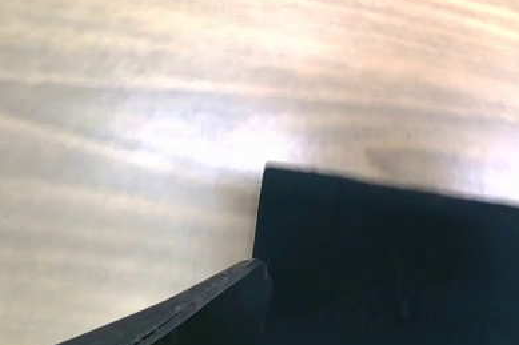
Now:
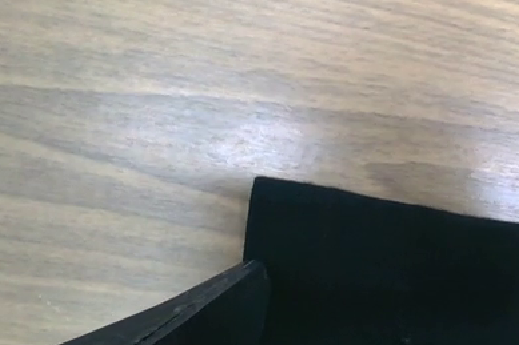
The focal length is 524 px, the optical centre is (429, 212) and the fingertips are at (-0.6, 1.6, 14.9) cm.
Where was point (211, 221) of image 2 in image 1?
[227, 203]
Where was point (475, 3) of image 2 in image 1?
[460, 6]
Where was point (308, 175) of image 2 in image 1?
[313, 160]
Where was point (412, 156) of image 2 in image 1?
[406, 143]
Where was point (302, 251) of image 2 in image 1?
[308, 229]
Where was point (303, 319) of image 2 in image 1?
[310, 291]
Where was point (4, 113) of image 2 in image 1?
[45, 109]
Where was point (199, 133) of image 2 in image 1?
[216, 124]
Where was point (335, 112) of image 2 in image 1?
[337, 104]
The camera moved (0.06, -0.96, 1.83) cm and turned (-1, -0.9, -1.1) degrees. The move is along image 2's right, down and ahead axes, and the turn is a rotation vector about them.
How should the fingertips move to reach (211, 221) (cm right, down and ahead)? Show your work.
Same point in image 1: (227, 203)
Lens distortion: small
Without the rotation = (227, 203) rotated by (1, 0.9, 1.1) degrees = (237, 190)
Disparity in y = 190 - 221 = -31 px
Pixels from centre = 190 - 212 = -22 px
Depth = (focal length * move down - pixels from centre * move ahead) / disparity = (524 * (-0.96) - (-22) * 1.83) / (-31) = (-503.04 - (-40.26)) / (-31) = -462.78 / (-31) = 14.9 cm
Right of the camera = (x - centre x) * depth / focal length = (211 - 429) * 14.9 / 524 = -6.2 cm
Down from the camera = (y - centre y) * depth / focal length = (221 - 212) * 14.9 / 524 = 0.3 cm
From the fingertips = (right, down, depth) - fingertips = (-6.2, 0.3, 14.9) - (-0.6, 1.6, 14.9) = (-5.6, -1.3, 0.0) cm
If I closed now, would that point be between the fingertips? no
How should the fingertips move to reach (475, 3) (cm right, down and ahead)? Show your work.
Same point in image 1: (460, 6)
Lens distortion: small
Without the rotation = (460, 6) rotated by (1, 0.9, 1.1) degrees = (473, -4)
Disparity in y = -4 - 3 = -7 px, too small to triangulate
Depth ≈ 15.0 cm
Right of the camera = (x - centre x) * depth / focal length = (475 - 429) * 15.0 / 524 = 1.3 cm
Down from the camera = (y - centre y) * depth / focal length = (3 - 212) * 15.0 / 524 = -6.0 cm
From the fingertips = (right, down, depth) - fingertips = (1.3, -6.0, 15.0) - (-0.6, 1.6, 14.9) = (1.9, -7.6, 0.1) cm
If I closed now, would that point be between the fingertips? no
